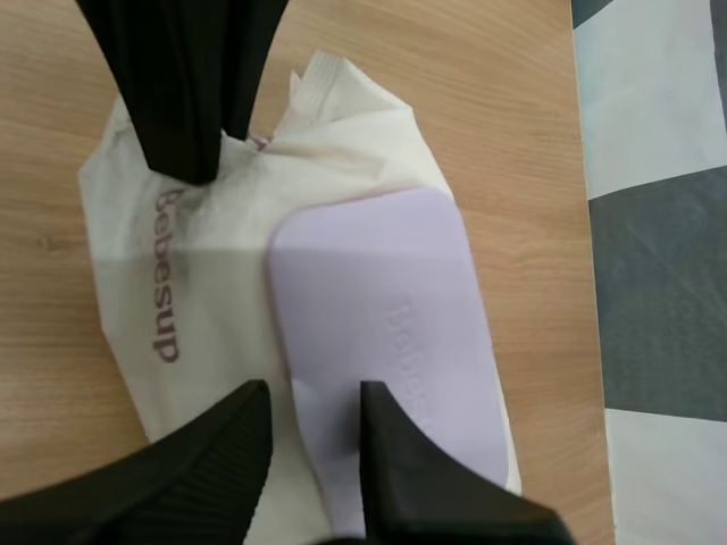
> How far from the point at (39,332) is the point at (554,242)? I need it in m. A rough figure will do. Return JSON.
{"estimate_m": 0.29}
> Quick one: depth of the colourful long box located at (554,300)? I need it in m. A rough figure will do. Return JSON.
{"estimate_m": null}
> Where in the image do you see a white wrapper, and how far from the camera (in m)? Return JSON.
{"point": [181, 295], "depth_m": 0.12}
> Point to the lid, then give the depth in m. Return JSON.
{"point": [393, 329], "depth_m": 0.13}
